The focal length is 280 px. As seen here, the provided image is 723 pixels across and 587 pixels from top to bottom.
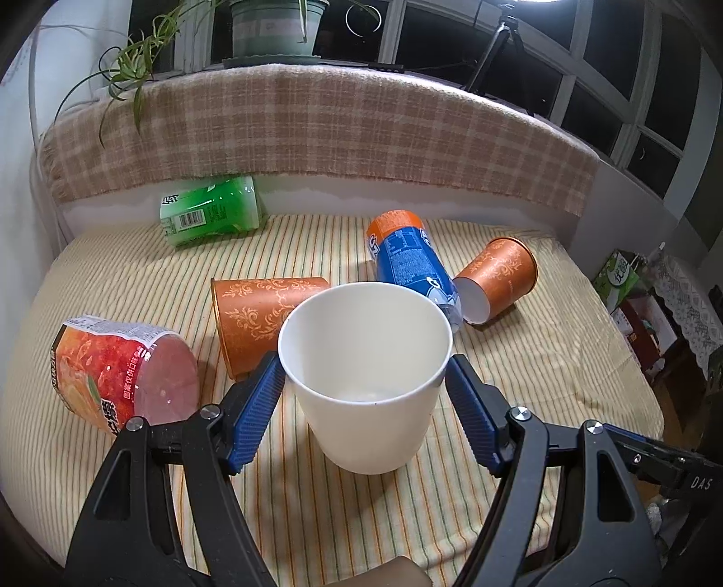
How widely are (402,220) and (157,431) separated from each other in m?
0.25

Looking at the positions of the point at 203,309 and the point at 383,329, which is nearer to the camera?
the point at 383,329

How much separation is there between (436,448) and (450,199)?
327mm

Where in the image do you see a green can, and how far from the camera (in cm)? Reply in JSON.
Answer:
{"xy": [209, 216], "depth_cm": 27.2}

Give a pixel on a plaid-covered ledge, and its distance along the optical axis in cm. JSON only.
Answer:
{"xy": [316, 126], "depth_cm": 27.7}

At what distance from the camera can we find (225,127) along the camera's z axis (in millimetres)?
253

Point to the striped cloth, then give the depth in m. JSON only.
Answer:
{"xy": [542, 361], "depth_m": 0.244}

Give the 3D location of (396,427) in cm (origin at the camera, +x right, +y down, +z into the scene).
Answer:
(1.4, 5.8, 10.3)

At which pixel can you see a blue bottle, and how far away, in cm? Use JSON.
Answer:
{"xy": [411, 262], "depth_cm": 22.4}

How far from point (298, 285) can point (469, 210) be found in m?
0.31

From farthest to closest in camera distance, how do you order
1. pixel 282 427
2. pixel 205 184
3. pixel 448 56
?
pixel 448 56 > pixel 205 184 > pixel 282 427

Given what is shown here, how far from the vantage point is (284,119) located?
26.5 centimetres

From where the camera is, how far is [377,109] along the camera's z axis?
10.69 inches

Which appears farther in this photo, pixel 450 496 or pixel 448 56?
pixel 448 56

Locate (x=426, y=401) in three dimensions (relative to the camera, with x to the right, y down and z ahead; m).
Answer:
(0.026, 0.046, 0.103)

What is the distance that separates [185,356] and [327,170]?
0.26 metres

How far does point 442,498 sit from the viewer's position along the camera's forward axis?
0.489 feet

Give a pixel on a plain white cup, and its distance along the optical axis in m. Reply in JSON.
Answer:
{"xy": [368, 406], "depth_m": 0.090}

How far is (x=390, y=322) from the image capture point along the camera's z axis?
0.498 ft

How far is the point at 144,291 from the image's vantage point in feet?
0.77

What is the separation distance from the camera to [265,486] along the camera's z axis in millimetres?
141

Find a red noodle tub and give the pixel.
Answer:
(118, 370)

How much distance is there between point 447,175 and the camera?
0.34 meters
